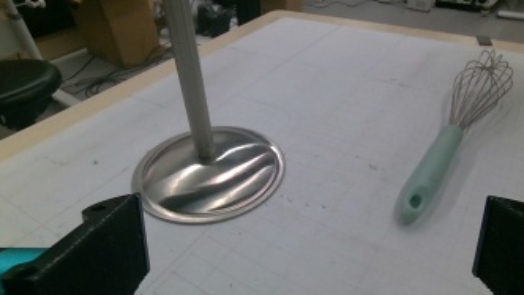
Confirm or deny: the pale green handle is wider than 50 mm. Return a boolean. False
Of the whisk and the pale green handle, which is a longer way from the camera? The whisk.
